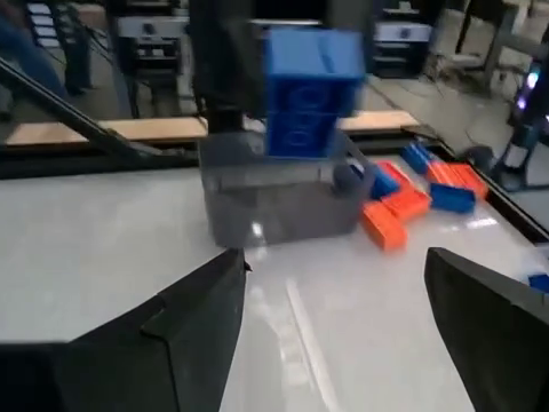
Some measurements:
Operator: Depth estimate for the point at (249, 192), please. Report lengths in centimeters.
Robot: 52 cm.
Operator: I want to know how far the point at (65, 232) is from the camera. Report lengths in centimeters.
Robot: 45 cm.
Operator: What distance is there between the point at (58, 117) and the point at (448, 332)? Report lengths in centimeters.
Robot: 54 cm.
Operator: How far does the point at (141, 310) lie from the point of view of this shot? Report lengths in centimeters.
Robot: 7 cm.
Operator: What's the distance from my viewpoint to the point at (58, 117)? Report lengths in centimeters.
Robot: 50 cm.
